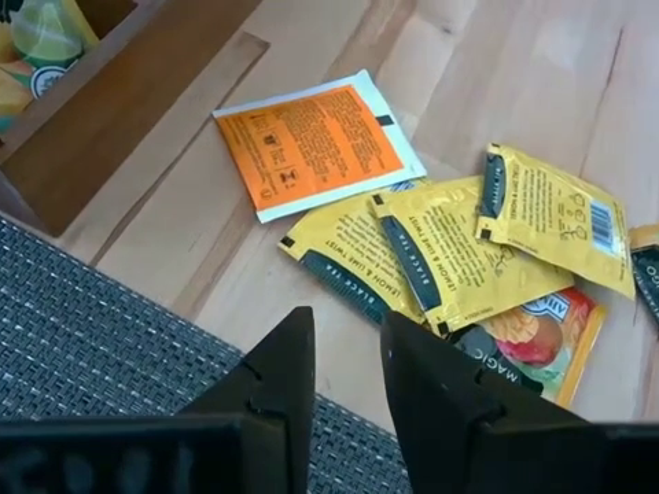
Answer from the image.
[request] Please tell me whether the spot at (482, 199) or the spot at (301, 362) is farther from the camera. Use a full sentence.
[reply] Of the two, the spot at (482, 199) and the spot at (301, 362), the farther is the spot at (482, 199).
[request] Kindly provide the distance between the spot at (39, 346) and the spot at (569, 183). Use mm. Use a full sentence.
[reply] In the real scene, the spot at (39, 346) and the spot at (569, 183) are separated by 239 mm, point to point.
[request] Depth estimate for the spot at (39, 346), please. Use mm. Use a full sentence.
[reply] The range from the camera to the spot at (39, 346) is 147 mm.
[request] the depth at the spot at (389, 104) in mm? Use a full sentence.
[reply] Measured from the camera, the spot at (389, 104) is 231 mm away.
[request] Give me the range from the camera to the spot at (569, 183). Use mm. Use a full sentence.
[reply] Along the camera's viewing axis, the spot at (569, 183) is 222 mm out.
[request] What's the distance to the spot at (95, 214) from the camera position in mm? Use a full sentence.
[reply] The spot at (95, 214) appears at a camera distance of 174 mm.
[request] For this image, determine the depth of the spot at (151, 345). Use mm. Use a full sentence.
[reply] The distance between the lens and the spot at (151, 345) is 156 mm.
